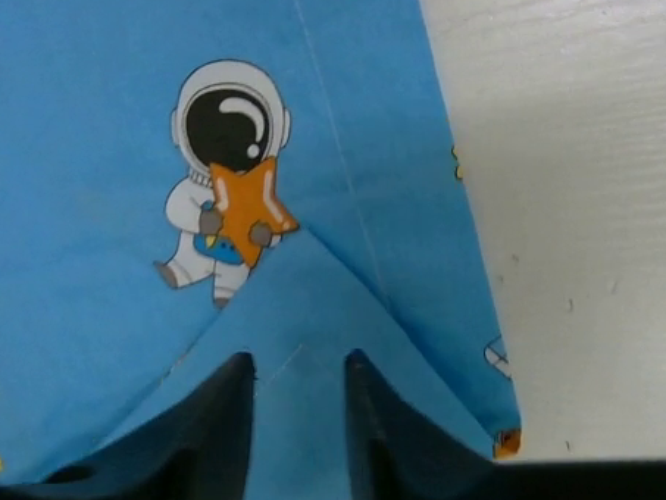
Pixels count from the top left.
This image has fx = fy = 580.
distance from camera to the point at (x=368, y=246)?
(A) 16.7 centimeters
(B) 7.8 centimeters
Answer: A
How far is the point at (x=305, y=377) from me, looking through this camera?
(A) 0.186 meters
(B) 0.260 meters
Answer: A
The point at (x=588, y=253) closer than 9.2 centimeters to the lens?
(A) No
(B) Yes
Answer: A
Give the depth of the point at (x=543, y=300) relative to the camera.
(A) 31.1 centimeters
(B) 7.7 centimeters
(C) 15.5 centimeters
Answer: C
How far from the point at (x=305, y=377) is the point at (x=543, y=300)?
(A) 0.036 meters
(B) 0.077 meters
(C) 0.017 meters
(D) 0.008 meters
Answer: B
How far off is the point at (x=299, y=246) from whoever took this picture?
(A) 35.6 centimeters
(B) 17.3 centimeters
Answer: B
